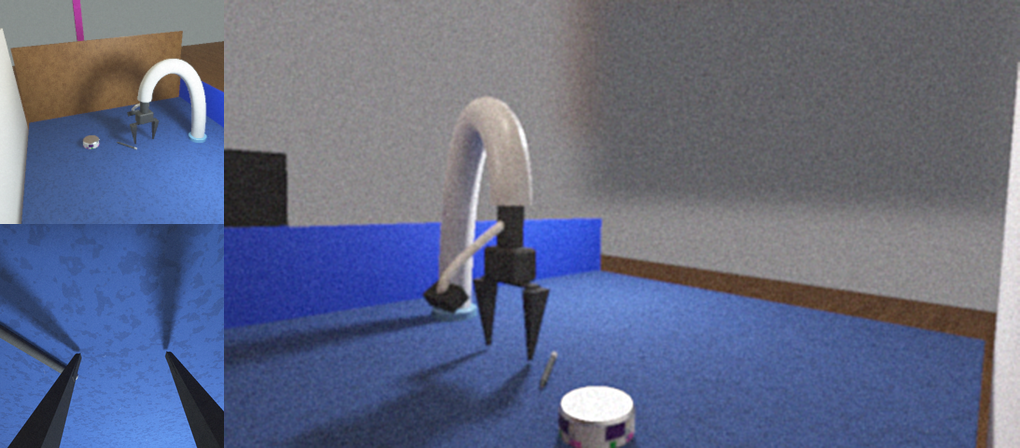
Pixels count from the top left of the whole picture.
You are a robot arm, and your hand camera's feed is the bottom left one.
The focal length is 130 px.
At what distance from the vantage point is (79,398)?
0.731 ft

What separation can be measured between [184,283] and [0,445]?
571mm

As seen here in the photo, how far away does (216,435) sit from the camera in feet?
0.25

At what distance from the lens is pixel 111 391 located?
0.681 ft

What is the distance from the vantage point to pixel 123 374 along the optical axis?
0.18 m

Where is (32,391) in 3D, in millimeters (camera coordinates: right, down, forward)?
(-122, 83, 209)

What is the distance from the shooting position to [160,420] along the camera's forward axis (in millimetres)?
277

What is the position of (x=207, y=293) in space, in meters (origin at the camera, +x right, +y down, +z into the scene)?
(0.084, -0.037, 0.105)

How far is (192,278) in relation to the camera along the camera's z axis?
0.318 ft

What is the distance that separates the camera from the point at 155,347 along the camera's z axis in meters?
0.15

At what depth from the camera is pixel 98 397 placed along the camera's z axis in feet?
0.72

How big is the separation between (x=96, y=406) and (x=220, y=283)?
249 millimetres

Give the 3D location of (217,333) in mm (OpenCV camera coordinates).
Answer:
(115, -3, 131)

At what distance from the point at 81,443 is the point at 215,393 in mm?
364

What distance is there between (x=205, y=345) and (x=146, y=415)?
193 millimetres

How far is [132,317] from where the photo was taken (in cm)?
12.2
